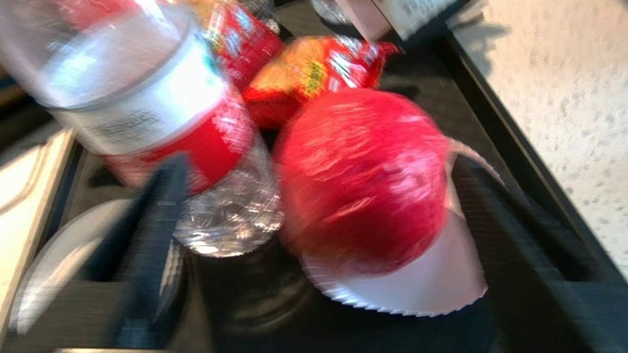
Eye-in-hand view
Q: I want to know how far the red snack packet at x=318, y=69 is from the camera. Give it in cm. Reply in plain English.
A: That's 23.8cm.
Q: how far is the red label at x=210, y=148 from the white dish at x=422, y=284 in real life
Give it in cm. Reply in plain English.
A: About 10.7cm, straight-line.
Q: Roughly how far is the larger red round fruit at x=363, y=181 from the red snack packet at x=318, y=69 in the actual scene in cm? Reply in plain English.
A: approx 11.9cm
Q: Need the closer of the red label at x=210, y=148 and the spot at pixel x=148, y=38 to the camera. Reply in plain English.
A: The spot at pixel x=148, y=38 is in front.
Q: Distance of the black tray at x=539, y=168 from the lens in cm? Reply in plain English.
A: The depth is 21.3cm.
Q: Can you tell how far the white dish at x=422, y=284 is from the camera in cm? Reply in plain English.
A: Approximately 17.4cm.
